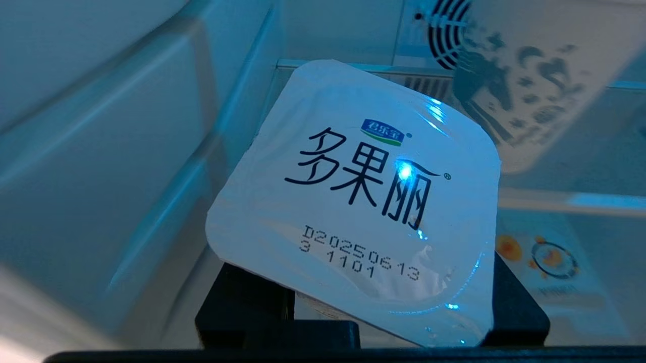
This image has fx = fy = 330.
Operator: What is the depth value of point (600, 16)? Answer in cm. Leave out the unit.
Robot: 11.4
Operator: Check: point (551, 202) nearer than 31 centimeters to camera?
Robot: Yes
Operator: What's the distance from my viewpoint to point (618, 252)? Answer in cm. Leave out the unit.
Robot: 26.7
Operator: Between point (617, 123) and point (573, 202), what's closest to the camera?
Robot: point (573, 202)
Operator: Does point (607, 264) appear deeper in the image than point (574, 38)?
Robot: Yes
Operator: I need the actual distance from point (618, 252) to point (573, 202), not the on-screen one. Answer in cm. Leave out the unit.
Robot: 16.3
